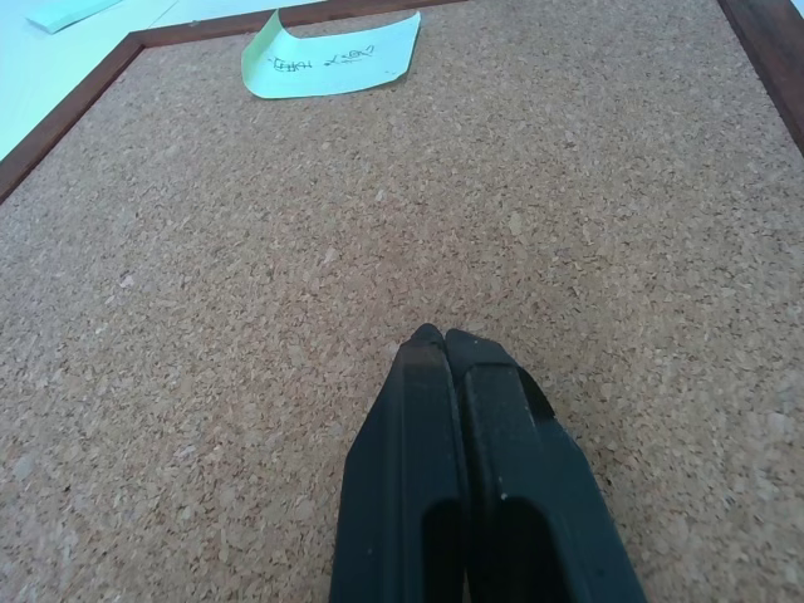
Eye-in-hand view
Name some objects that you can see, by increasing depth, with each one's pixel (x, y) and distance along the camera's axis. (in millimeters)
1. cork board: [210, 287], 132 mm
2. green sticky note: [277, 63], 205 mm

